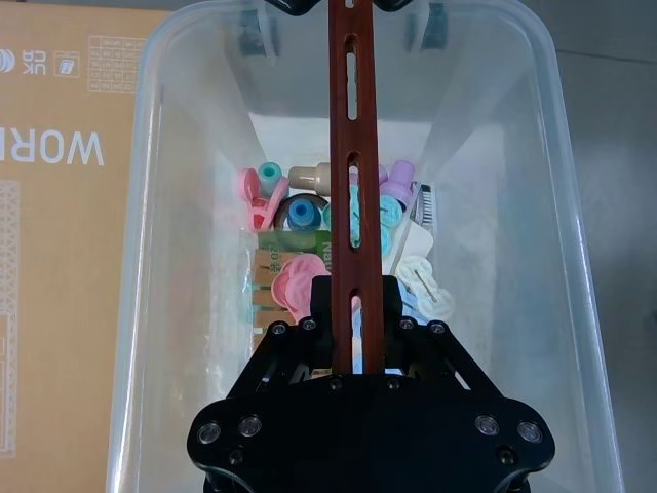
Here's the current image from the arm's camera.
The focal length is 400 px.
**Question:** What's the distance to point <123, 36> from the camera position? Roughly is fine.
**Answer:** Estimated at 45 centimetres.

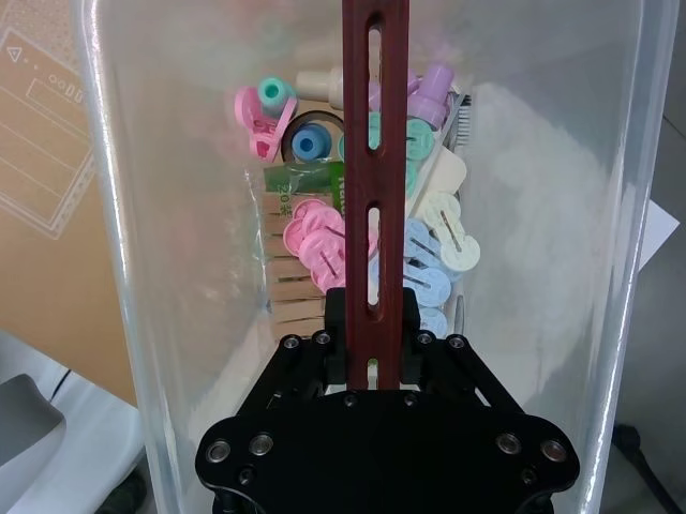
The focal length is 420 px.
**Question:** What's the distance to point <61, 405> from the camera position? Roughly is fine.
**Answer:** Estimated at 66 centimetres.

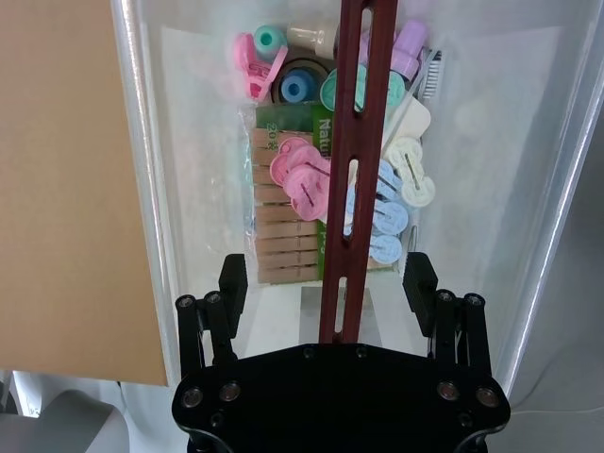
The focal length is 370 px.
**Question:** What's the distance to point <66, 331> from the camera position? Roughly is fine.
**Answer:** Estimated at 46 centimetres.

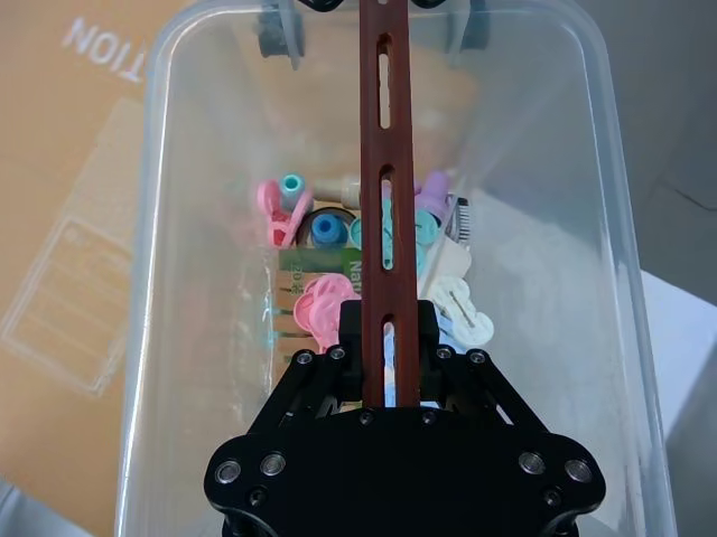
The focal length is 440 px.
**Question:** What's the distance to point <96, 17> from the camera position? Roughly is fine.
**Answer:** Estimated at 53 centimetres.

